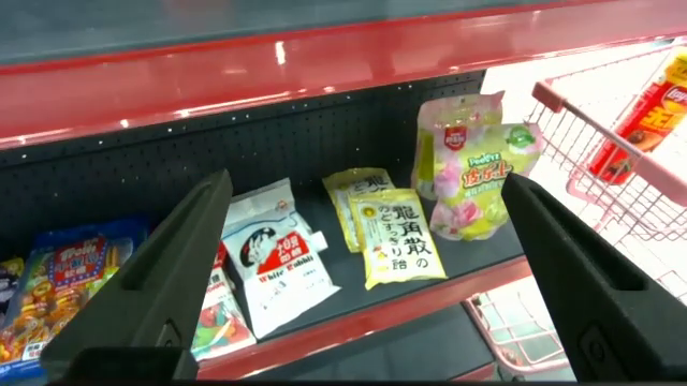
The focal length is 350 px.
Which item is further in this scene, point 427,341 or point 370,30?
point 427,341

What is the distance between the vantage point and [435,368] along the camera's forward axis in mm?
841

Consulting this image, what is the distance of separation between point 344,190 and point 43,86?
0.513 metres

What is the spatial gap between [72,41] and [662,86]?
0.680 meters

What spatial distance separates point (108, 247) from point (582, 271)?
64.1cm

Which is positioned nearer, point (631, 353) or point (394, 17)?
point (631, 353)

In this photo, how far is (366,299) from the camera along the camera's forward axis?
0.537 meters

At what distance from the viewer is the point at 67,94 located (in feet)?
0.625

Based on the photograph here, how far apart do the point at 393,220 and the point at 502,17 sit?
0.401 meters

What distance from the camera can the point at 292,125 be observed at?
61.3 cm

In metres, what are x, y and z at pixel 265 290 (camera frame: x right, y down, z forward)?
(-0.114, 0.133, 0.515)

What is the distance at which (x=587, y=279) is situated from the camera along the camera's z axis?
85mm

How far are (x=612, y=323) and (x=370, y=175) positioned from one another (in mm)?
631

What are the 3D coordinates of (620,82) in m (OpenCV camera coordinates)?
(0.583, -0.248, 0.734)

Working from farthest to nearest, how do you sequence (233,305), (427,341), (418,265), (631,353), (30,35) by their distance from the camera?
(427,341) > (418,265) > (233,305) > (30,35) > (631,353)

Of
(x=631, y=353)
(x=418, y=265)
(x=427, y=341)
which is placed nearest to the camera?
(x=631, y=353)

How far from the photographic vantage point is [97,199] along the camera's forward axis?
22.67 inches

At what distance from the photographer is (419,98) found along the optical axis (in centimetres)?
67.0

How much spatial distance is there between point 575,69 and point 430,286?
520 millimetres

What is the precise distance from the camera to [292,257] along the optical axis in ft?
1.778

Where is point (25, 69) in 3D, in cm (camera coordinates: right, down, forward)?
(-16.6, -6.8, 18.2)

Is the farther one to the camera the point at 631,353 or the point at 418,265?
the point at 418,265

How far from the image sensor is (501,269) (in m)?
0.593
